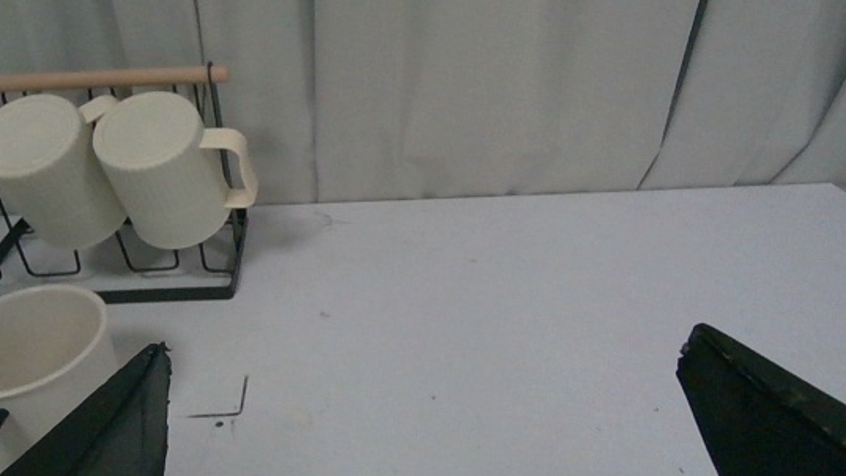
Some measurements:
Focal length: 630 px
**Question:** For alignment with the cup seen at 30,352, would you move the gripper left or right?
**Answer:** left

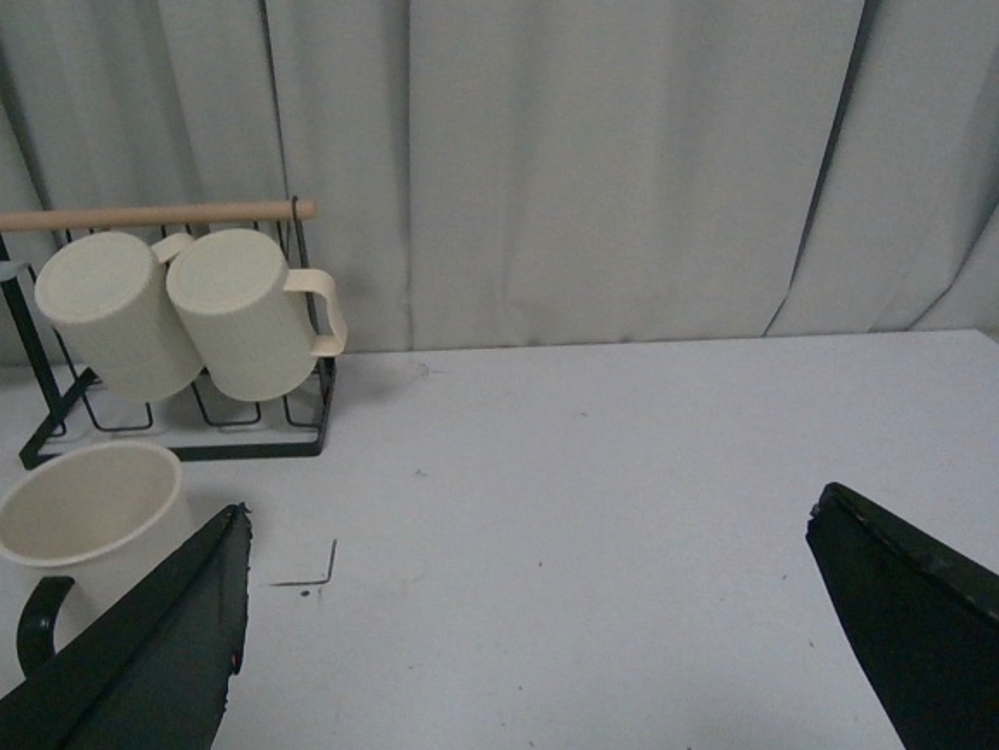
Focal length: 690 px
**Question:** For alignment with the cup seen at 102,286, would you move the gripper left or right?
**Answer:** left

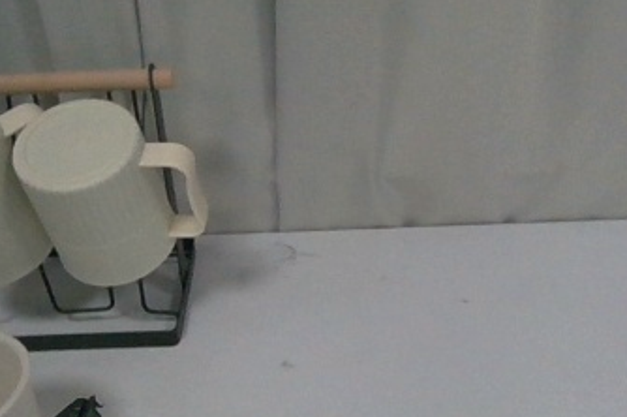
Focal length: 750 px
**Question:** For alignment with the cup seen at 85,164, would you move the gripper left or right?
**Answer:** left

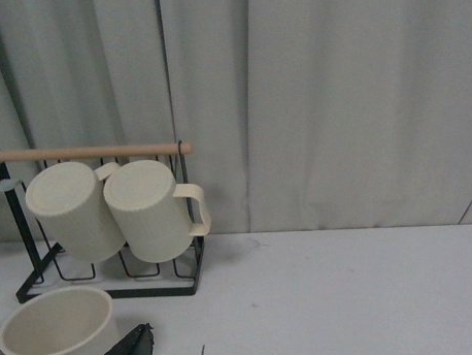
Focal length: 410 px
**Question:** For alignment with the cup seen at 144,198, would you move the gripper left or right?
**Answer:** left

